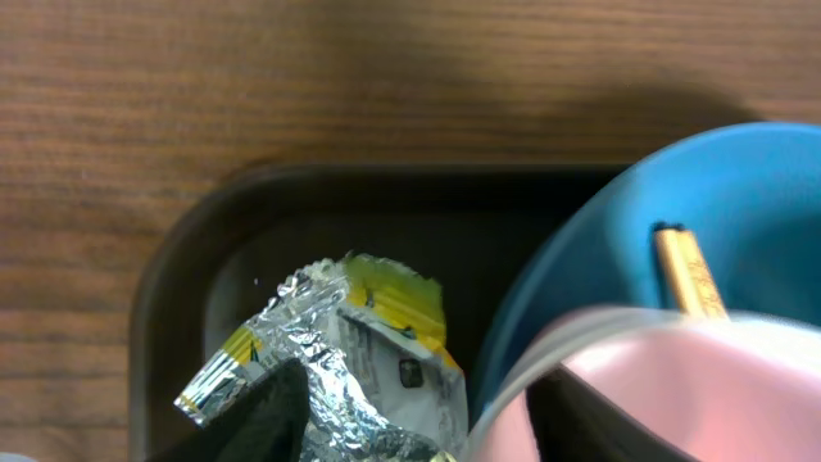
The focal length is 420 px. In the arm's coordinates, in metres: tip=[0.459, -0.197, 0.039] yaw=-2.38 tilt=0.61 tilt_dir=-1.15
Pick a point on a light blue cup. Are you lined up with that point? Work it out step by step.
Light blue cup: at (727, 184)
Spot straight below the gripper: (380, 347)
Offset right in the image: about 0.103 m
Offset up in the image: about 0.053 m
Image right, in the arm's axes = (cos(yaw), sin(yaw)) = (cos(-2.38), sin(-2.38)) = (-0.724, -0.690)
Image up, in the arm's axes = (-sin(yaw), cos(yaw)) = (0.690, -0.724)
Move = offset right * image right + offset up * image up = 0.103 * (-0.724, -0.690) + 0.053 * (0.690, -0.724) = (-0.038, -0.109) m
New position = tip + move = (0.459, -0.197) + (-0.038, -0.109) = (0.421, -0.306) m
Length of the move = sqrt((-0.038)^2 + (-0.109)^2) = 0.115 m
Lined up (within 0.02 m)? 0.115 >= 0.02, so no
